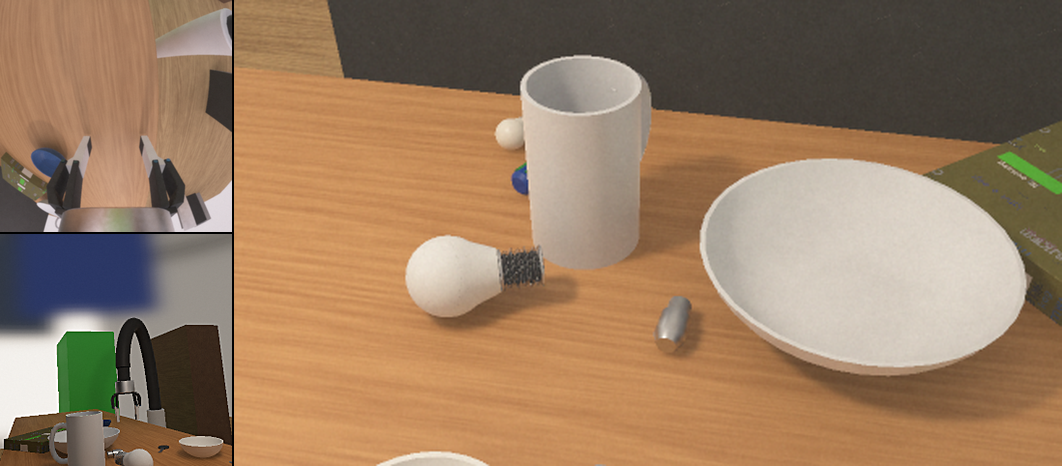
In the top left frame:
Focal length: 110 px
1. Which lies at a shorter distance from the camera: the point at (x=189, y=128) or the box at (x=21, y=178)?
[A] the box at (x=21, y=178) [B] the point at (x=189, y=128)
[A]
2. Estimate the distance from the camera to the point at (x=132, y=111).
[A] 0.038 m [B] 0.077 m [C] 0.157 m
[C]
3. How much distance separates the camera from the bowl at (x=46, y=160)?
[A] 0.195 m [B] 0.406 m [C] 0.094 m
[A]
4. depth from camera for the point at (x=95, y=153)
[A] 0.329 m [B] 0.189 m
[B]
5. closer to camera: the point at (x=150, y=101) or the point at (x=177, y=113)?
[A] the point at (x=150, y=101) [B] the point at (x=177, y=113)
[A]
6. I want to know how far the point at (x=139, y=198) is from the camera.
[A] 0.496 m [B] 0.276 m
[B]
7. Range to the point at (x=83, y=79)?
[A] 0.230 m [B] 0.082 m [C] 0.137 m [D] 0.387 m
[C]
8. Straight-line distance, the box at (x=21, y=178) to the bowl at (x=46, y=160)?
[A] 0.068 m [B] 0.137 m
[B]
